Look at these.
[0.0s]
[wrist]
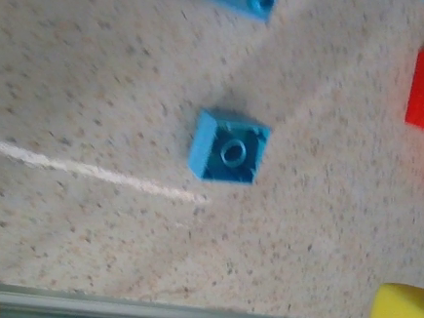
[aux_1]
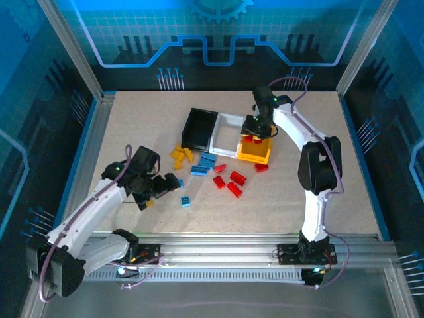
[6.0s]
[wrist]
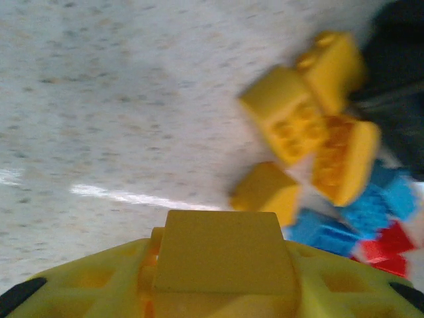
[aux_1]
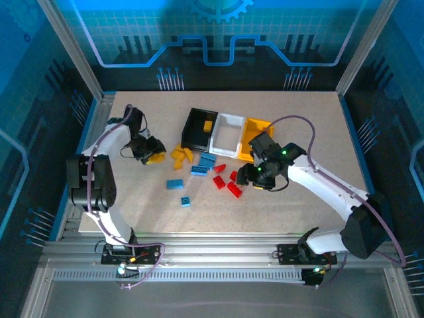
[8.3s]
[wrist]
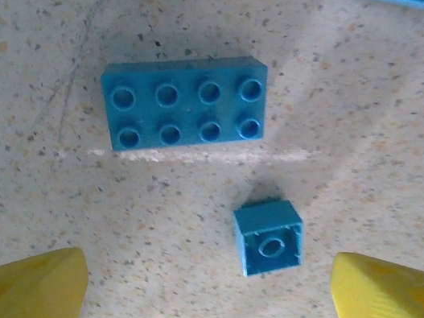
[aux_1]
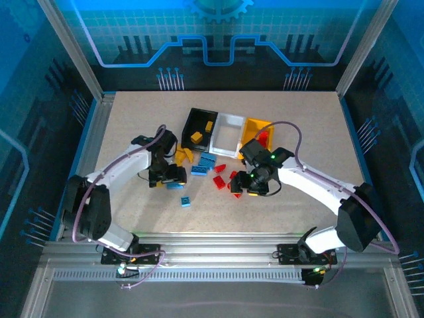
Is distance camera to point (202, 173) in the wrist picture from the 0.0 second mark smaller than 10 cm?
No.

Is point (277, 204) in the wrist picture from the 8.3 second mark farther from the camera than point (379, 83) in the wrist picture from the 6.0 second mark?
Yes.

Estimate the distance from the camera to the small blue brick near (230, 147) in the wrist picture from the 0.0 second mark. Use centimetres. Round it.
19

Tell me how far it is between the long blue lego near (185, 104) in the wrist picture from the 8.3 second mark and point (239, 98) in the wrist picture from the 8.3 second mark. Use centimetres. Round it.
2

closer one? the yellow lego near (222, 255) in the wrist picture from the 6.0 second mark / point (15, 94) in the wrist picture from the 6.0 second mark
yellow lego near (222, 255) in the wrist picture from the 6.0 second mark

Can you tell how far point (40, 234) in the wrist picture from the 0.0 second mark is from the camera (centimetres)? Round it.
19

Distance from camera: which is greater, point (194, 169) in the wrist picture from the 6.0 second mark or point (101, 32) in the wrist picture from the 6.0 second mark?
point (194, 169) in the wrist picture from the 6.0 second mark

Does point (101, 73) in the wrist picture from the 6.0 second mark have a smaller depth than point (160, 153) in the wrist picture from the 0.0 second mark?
Yes.

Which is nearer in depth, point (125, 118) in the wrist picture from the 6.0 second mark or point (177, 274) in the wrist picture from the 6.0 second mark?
point (177, 274) in the wrist picture from the 6.0 second mark

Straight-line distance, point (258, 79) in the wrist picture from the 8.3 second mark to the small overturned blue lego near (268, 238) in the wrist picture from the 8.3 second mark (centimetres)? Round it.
8

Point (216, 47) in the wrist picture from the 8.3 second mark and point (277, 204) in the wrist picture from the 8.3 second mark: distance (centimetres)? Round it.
9

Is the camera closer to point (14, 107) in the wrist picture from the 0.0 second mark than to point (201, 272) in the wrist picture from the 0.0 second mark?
Yes.

